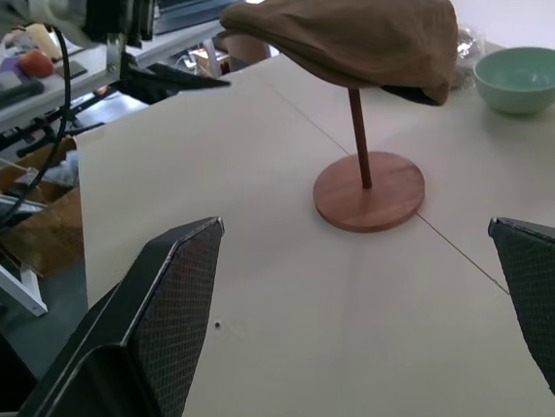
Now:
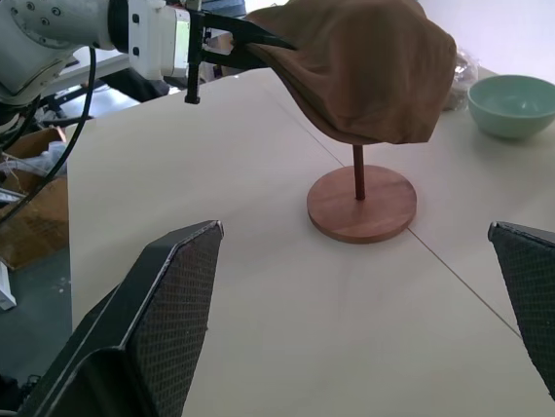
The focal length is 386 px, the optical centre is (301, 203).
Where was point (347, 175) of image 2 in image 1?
[352, 164]
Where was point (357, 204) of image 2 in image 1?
[364, 192]
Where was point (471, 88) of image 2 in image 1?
[477, 64]
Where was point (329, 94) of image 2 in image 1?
moved
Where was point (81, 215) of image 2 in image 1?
[94, 222]
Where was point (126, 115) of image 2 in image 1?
[135, 118]
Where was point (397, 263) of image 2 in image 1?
[407, 250]
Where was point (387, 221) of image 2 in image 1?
[394, 208]
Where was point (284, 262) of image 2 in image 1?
[293, 256]
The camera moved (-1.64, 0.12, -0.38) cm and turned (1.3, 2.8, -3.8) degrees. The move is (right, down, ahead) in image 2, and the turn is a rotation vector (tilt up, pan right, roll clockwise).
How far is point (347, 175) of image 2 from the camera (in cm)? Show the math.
Match in image 1: (352, 164)
Lens distortion: small
Corrected for the turn = (352, 164) rotated by (-1.3, -2.8, 3.8) degrees = (335, 176)
Disparity in x = 335 − 347 = -12 px
Pixels from centre = 335 − 301 = 34 px
Depth = (focal length × move right − pixels from centre × move ahead) / disparity = (386 × (-1.64) − 34 × (-0.38)) / (-12) = (-633.04 − (-12.92)) / (-12) = -620.12 / (-12) = 51.7 cm
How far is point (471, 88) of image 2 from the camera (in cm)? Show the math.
Match in image 1: (477, 64)
Lens distortion: small
Corrected for the turn = (477, 64) rotated by (-1.3, -2.8, 3.8) degrees = (462, 88)
Disparity in x = 462 − 471 = -9 px, too small to triangulate
Depth by eye ≈ 61.5 cm
